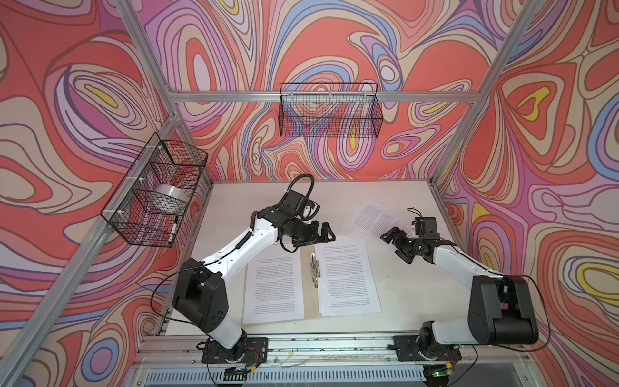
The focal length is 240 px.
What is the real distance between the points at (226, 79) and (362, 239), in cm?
83.0
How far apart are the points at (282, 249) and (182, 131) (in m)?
0.729
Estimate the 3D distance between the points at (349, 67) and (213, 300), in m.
0.878
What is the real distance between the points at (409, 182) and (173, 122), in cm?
113.0
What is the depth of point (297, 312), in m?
0.824
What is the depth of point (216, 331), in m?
0.530
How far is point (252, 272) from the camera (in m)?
0.920
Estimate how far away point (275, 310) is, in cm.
82.7
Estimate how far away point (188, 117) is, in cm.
98.8
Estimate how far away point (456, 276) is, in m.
0.567
